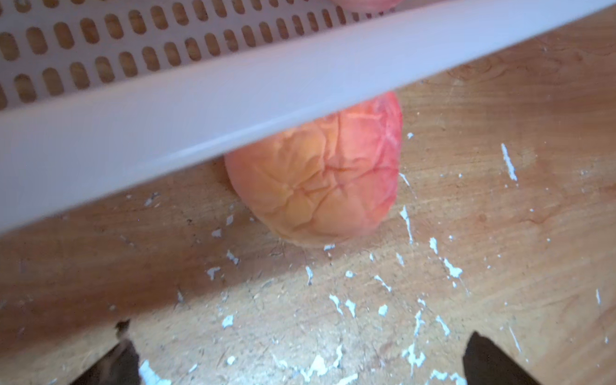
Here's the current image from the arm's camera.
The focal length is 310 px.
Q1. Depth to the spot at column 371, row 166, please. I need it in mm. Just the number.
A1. 103

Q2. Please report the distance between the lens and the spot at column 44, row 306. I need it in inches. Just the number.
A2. 4.7

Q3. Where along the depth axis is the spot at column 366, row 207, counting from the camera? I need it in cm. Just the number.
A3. 10.7

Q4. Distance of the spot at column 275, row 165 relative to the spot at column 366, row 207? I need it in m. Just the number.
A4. 0.033

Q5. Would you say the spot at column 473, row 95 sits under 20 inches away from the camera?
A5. yes

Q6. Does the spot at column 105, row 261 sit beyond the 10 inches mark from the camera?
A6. no

